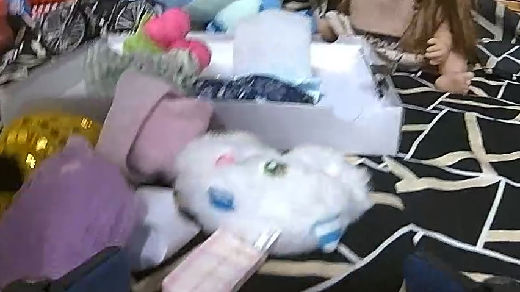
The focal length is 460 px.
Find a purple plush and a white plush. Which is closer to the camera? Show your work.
Purple plush: pixel (78, 206), depth ~ 16.2 cm
White plush: pixel (237, 185), depth ~ 19.9 cm
Depths: 16.2 < 19.9
Answer: purple plush
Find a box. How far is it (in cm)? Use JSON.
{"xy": [353, 119], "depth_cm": 28.9}
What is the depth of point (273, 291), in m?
0.19
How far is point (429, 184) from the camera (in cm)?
26.7
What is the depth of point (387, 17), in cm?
48.7
